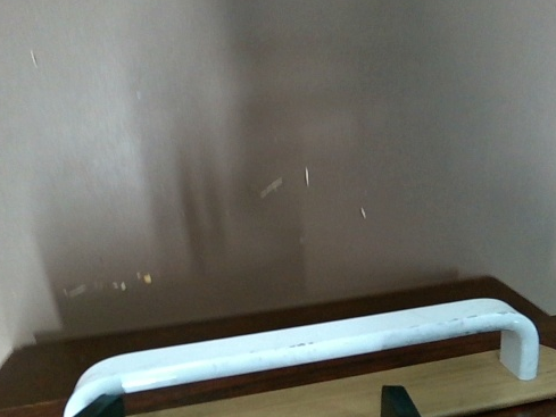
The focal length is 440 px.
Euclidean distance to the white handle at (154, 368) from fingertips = 4.1 centimeters.
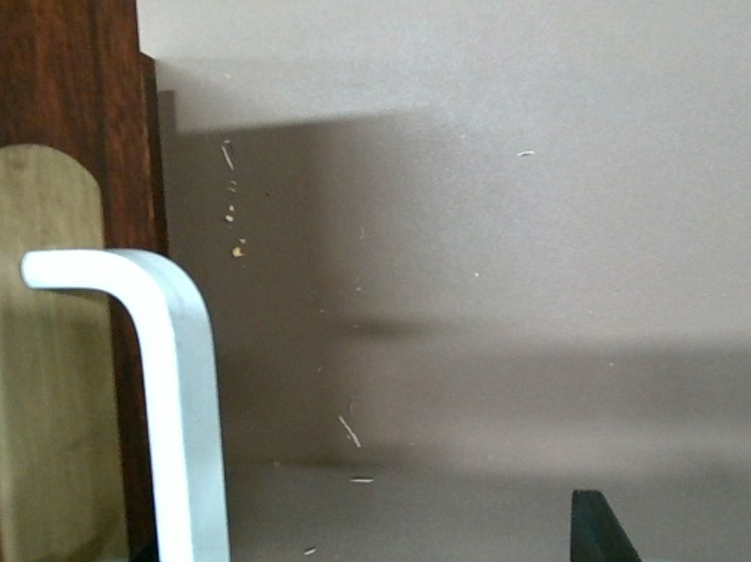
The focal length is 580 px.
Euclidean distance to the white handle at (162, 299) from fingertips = 9.0 centimeters.
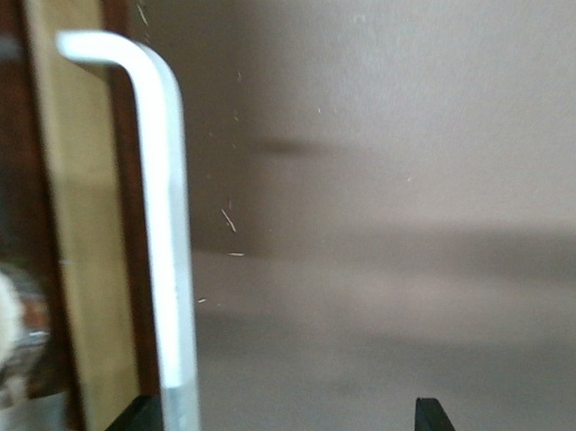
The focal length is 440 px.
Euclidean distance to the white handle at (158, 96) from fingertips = 11.9 centimeters.
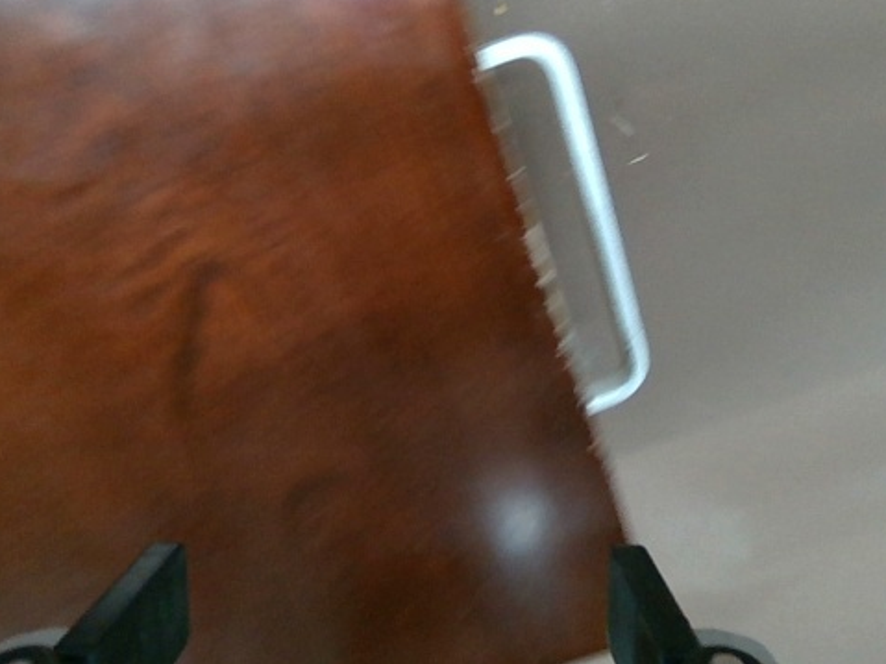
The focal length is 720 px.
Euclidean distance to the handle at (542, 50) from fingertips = 32.6 centimeters.
